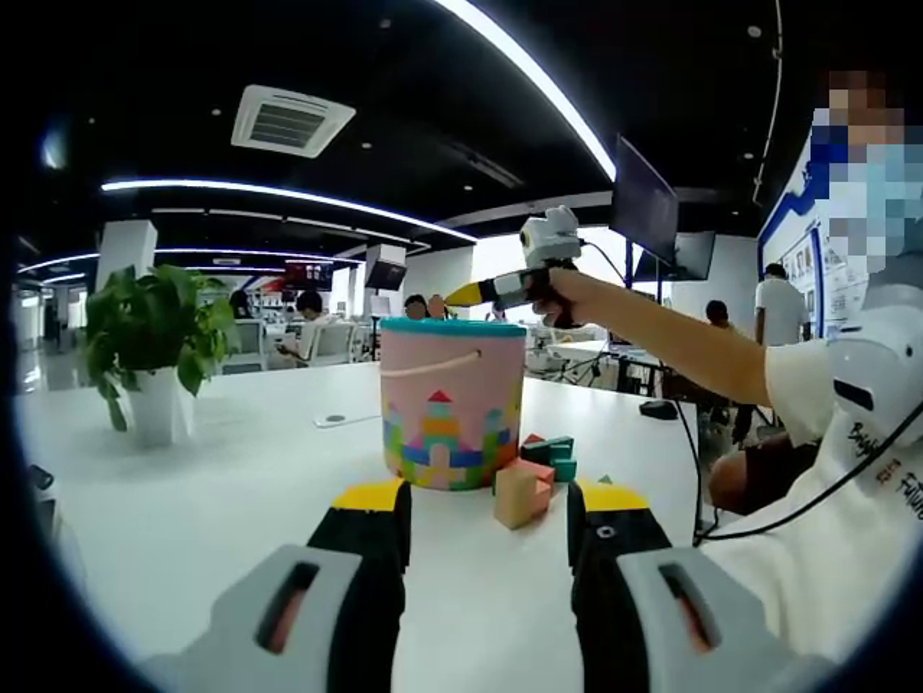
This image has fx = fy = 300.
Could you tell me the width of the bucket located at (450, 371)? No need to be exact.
~170 millimeters
